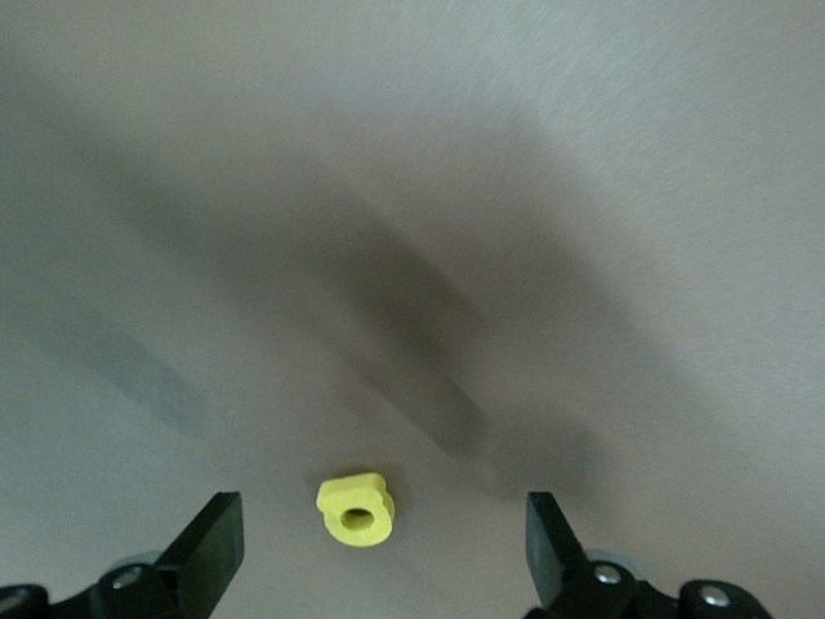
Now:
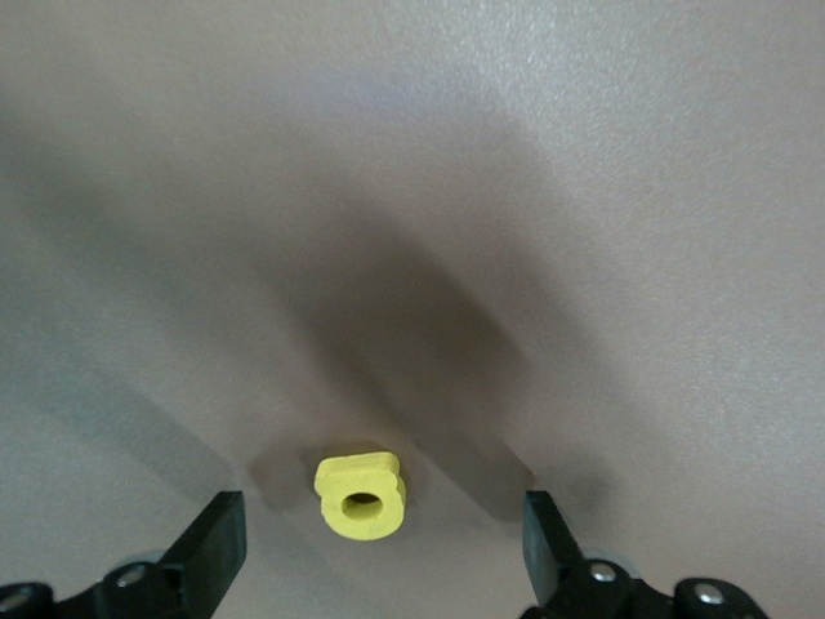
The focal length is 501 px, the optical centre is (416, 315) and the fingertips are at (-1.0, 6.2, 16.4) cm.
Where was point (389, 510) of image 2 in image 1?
[379, 521]
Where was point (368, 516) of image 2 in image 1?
[363, 527]
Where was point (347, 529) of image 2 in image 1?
[346, 537]
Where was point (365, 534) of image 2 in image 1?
[362, 541]
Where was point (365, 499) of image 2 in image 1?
[360, 512]
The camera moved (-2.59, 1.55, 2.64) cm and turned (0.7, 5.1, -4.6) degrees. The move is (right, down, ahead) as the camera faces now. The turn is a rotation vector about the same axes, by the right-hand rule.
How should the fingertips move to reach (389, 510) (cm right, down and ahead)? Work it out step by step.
Match in image 1: (379, 521)
Lens distortion: small
Corrected for the turn = (379, 521) rotated by (-0.7, -5.1, 4.6) degrees = (316, 525)
Shift in x = 316 − 389 = -73 px
Pixels from centre = 316 − 416 = -100 px
Depth = (focal length × move right − pixels from centre × move ahead) ÷ shift = (501 × (-2.59) − (-100) × 2.64) ÷ (-73) = (-1297.59 − (-264)) ÷ (-73) = -1033.59 ÷ (-73) = 14.2 cm
Right of the camera = (x − centre x) × depth ÷ focal length = (389 − 416) × 14.2 ÷ 501 = -0.8 cm
Down from the camera = (y − centre y) × depth ÷ focal length = (510 − 315) × 14.2 ÷ 501 = 5.5 cm
From the fingertips = (right, down, depth) − fingertips = (-0.8, 5.5, 14.2) − (-1.0, 6.2, 16.4) = (0.2, -0.7, -2.2) cm
Between the fingers? yes
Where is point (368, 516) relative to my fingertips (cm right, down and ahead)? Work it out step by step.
Match in image 1: (363, 527)
Lens distortion: small
Corrected for the turn = (363, 527) rotated by (-0.7, -5.1, 4.6) degrees = (299, 531)
Shift in x = 299 − 368 = -69 px
Pixels from centre = 299 − 416 = -117 px
Depth = (focal length × move right − pixels from centre × move ahead) ÷ shift = (501 × (-2.59) − (-117) × 2.64) ÷ (-69) = (-1297.59 − (-308.88)) ÷ (-69) = -988.71 ÷ (-69) = 14.3 cm
Right of the camera = (x − centre x) × depth ÷ focal length = (368 − 416) × 14.3 ÷ 501 = -1.4 cm
Down from the camera = (y − centre y) × depth ÷ focal length = (516 − 315) × 14.3 ÷ 501 = 5.7 cm
From the fingertips = (right, down, depth) − fingertips = (-1.4, 5.7, 14.3) − (-1.0, 6.2, 16.4) = (-0.4, -0.5, -2.1) cm
Between the fingers? yes
